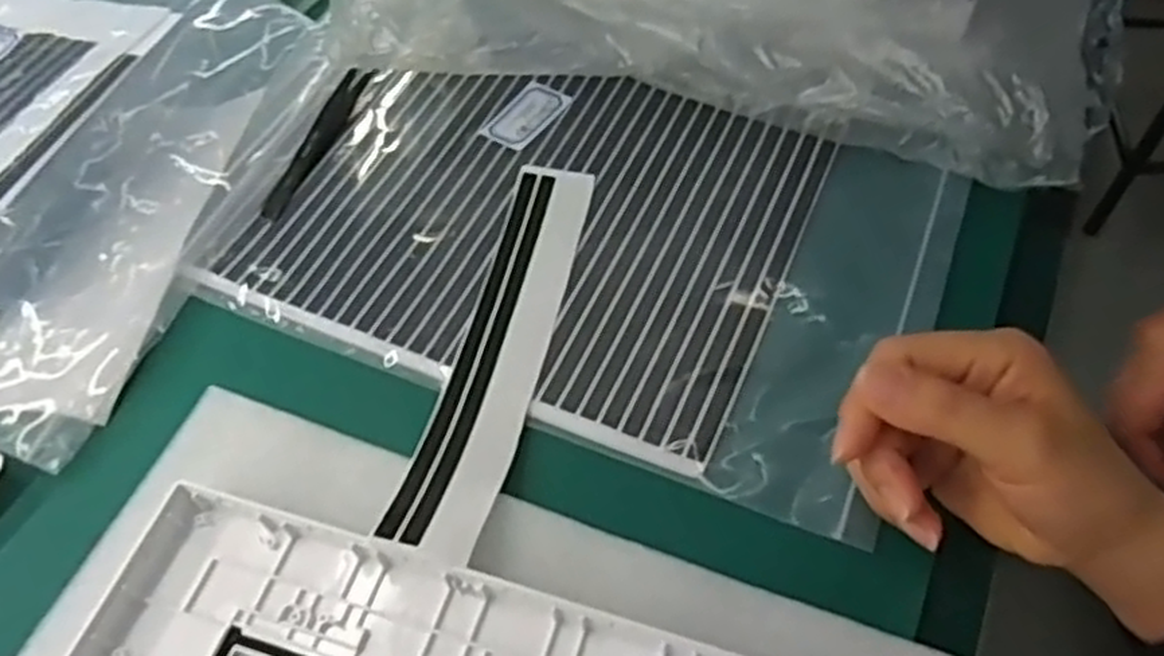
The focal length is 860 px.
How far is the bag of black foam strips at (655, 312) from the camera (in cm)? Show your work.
Edges: (195, 291), (868, 514)
Real size parallel to the image plane ≈ 35.8 cm
Size in pixels = √((868 − 195)² + (514 − 291)²) = 709 px
Distance from the camera = focal length × real size ÷ size in pixels = 860 × 35.8 ÷ 709 = 43.4 cm
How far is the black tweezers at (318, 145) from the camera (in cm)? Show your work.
Edges: (362, 74), (270, 221)
Real size parallel to the image plane ≈ 9.5 cm
Size in pixels = √((362 − 270)² + (221 − 74)²) = 173 px
Distance from the camera = focal length × real size ÷ size in pixels = 860 × 9.5 ÷ 173 = 47.2 cm
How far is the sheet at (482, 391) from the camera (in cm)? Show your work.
Edges: (576, 173), (419, 551)
Real size parallel to the image plane ≈ 18.5 cm
Size in pixels = √((576 − 419)² + (551 − 173)²) = 409 px
Distance from the camera = focal length × real size ÷ size in pixels = 860 × 18.5 ÷ 409 = 38.9 cm
